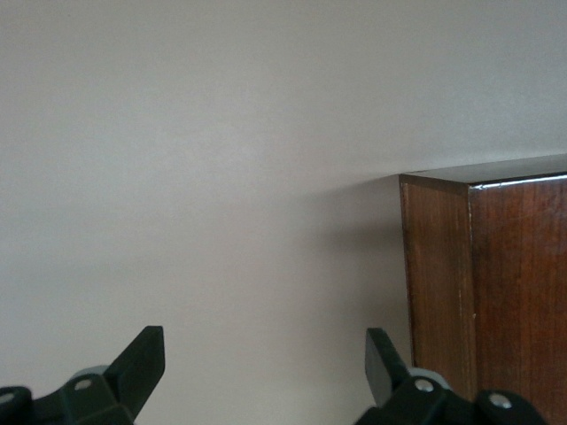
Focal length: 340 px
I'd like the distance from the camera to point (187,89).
483 millimetres
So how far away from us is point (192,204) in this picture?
509 millimetres
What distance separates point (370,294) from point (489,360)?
222 millimetres
